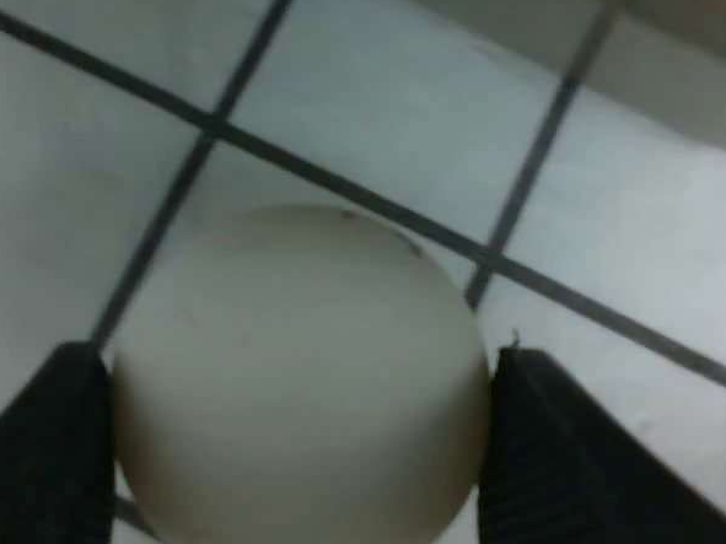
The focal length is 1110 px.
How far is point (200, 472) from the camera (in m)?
0.10
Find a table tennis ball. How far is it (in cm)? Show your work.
Location: (301, 372)
Endpoints: (114, 394), (488, 394)
Size in pixels = 488 − 114 = 374 px
Physical size ≈ 3.7 cm
Distance = focal length × physical size ÷ size in pixels = 1110 × 3.7 ÷ 374 = 11.0 cm
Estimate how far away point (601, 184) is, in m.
0.14
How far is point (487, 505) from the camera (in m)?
0.12
